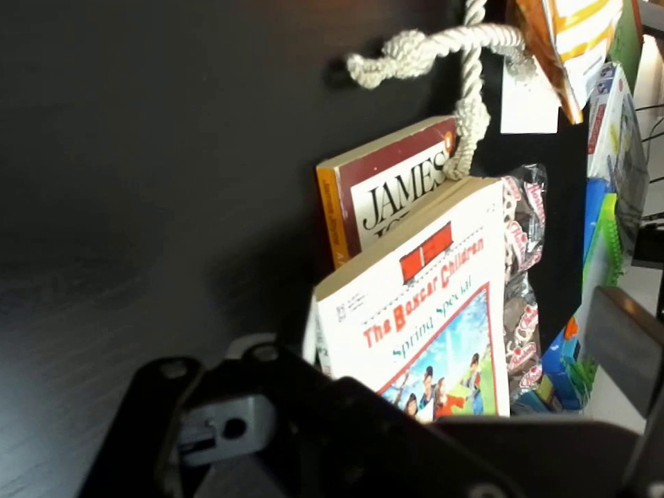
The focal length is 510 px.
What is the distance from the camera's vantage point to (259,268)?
0.696 ft

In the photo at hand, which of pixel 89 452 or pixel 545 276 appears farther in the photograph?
pixel 545 276

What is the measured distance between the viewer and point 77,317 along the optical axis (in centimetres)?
15.9

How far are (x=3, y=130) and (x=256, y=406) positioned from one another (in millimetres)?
100

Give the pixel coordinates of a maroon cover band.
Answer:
(393, 198)

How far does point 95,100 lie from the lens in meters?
0.155

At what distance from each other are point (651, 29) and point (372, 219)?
128.6 cm

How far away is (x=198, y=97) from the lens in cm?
18.2

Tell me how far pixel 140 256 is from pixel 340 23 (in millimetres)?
139

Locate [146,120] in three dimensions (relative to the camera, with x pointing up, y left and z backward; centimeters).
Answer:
(4.2, 6.0, -16.8)

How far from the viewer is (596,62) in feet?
1.024

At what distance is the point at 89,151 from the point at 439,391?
0.195 meters

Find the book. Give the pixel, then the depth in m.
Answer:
(434, 311), 0.247 m

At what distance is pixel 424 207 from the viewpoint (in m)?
0.247

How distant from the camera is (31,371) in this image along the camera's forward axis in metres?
0.151

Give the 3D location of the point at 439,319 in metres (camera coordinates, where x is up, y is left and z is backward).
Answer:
(-0.035, -0.054, -0.251)

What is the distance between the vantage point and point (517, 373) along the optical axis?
38.2 centimetres

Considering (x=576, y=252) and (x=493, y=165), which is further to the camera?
(x=576, y=252)

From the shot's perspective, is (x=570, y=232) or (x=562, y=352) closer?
(x=570, y=232)
